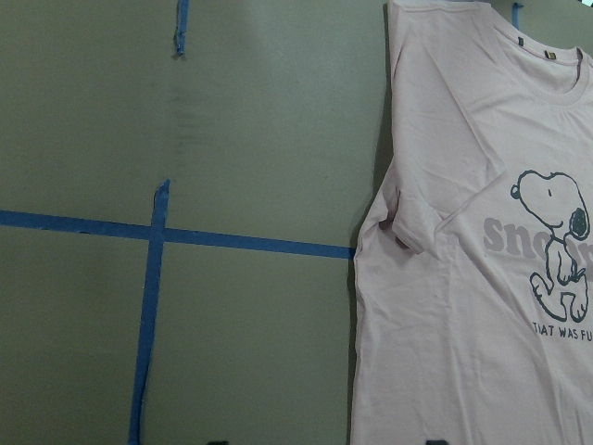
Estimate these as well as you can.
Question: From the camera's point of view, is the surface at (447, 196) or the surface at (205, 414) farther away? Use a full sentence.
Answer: Of the surface at (205, 414) and the surface at (447, 196), the one sitting further away is the surface at (447, 196).

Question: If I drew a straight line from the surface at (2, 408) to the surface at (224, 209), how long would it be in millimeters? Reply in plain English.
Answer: Straight-line distance, the surface at (2, 408) to the surface at (224, 209): 186 mm.

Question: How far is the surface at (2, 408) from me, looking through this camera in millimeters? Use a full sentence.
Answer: Relative to the camera, the surface at (2, 408) sits at a depth of 251 mm.

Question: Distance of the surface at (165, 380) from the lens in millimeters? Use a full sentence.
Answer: From the viewpoint of this photo, the surface at (165, 380) is 288 mm away.

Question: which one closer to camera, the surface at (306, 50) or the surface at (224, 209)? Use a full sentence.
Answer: Of the surface at (224, 209) and the surface at (306, 50), the one nearer the lens is the surface at (224, 209).

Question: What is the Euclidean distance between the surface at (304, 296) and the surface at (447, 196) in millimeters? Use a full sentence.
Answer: As the crow flies, the surface at (304, 296) to the surface at (447, 196) is 182 mm.

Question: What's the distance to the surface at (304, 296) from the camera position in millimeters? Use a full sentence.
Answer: The depth of the surface at (304, 296) is 340 mm.

